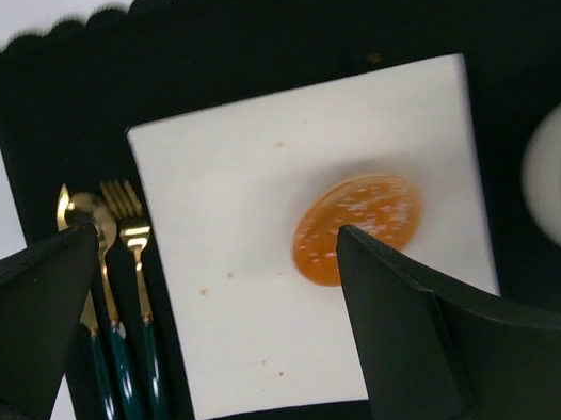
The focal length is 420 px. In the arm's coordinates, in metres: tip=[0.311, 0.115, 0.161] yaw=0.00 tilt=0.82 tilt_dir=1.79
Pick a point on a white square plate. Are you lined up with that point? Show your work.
White square plate: pixel (233, 173)
Spot straight below the gripper: (269, 194)
Error right in the picture ≈ -0.024 m
Error up in the picture ≈ 0.013 m
Picture right, in the arm's axes = (cos(yaw), sin(yaw)) = (cos(0.00), sin(0.00)) = (1.000, 0.000)
Picture up, in the arm's axes = (-sin(yaw), cos(yaw)) = (0.000, 1.000)
Move = error right × picture right + error up × picture up = -0.024 × (1.000, 0.000) + 0.013 × (0.000, 1.000) = (-0.024, 0.013) m
Target = tip + move = (0.311, 0.115) + (-0.024, 0.013) = (0.287, 0.128) m
Distance to move = √((-0.024)² + 0.013²) = 0.027 m
Lined up (within 0.02 m)? 0.027 ≥ 0.02, so no
